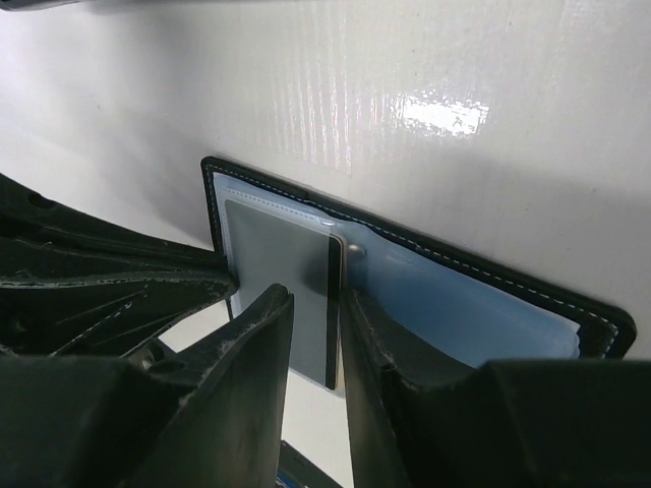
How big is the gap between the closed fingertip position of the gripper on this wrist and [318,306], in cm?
1.6

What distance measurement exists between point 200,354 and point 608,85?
0.097 m

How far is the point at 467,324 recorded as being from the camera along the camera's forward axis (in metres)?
0.127

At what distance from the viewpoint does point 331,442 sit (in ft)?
0.776

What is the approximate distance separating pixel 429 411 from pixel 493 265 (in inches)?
3.22

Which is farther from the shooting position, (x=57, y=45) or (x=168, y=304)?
(x=57, y=45)

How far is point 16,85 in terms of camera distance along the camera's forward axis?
28.3cm

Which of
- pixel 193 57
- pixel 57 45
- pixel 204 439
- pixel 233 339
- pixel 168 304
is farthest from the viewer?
pixel 57 45

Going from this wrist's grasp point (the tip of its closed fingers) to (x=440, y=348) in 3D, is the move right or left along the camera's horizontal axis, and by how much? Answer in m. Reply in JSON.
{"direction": "right", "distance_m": 0.043}

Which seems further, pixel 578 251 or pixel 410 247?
pixel 410 247

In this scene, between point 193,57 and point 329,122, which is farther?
point 193,57

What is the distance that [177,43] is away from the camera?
15.4 cm

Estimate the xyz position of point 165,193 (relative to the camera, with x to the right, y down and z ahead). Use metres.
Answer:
(-0.086, -0.026, 0.218)

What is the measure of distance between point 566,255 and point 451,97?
49 millimetres

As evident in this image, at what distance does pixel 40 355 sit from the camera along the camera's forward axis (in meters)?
0.155

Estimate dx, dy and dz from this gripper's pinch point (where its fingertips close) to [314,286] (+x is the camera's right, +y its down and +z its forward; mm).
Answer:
(-1, -1, 9)

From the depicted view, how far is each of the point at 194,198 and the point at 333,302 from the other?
9.3cm

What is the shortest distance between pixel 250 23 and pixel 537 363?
0.130m

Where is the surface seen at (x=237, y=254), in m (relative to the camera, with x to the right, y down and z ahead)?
(-0.038, 0.006, 0.180)

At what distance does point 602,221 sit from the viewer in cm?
9.1

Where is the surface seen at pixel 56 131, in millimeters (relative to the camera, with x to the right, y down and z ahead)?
(-187, -77, 276)

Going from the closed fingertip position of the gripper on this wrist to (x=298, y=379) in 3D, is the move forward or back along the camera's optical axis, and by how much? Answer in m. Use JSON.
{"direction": "forward", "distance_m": 0.074}

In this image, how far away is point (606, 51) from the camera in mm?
77

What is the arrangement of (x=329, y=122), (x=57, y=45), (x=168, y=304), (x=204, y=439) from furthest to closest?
(x=57, y=45)
(x=168, y=304)
(x=329, y=122)
(x=204, y=439)

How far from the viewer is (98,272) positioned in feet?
0.499

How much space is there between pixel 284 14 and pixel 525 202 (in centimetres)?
8.7

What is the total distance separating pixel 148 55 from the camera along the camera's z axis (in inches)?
6.68
